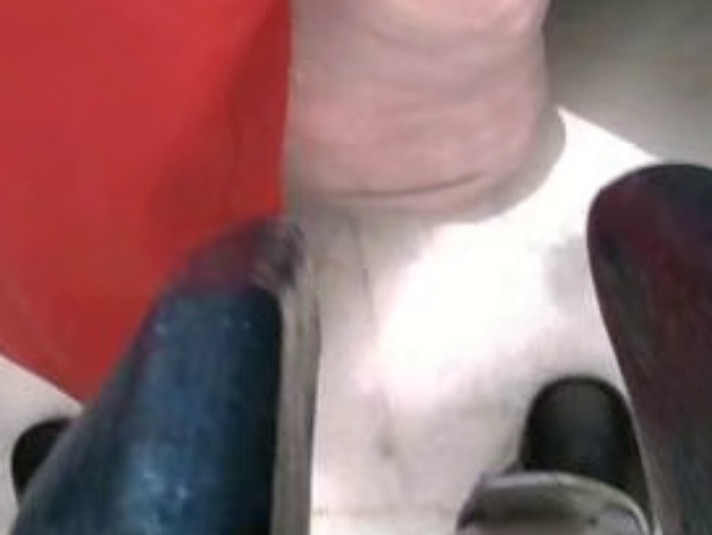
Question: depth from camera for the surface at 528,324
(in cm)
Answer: 65.0

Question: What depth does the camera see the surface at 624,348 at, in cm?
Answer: 9.6

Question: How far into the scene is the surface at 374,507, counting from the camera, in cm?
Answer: 67.2

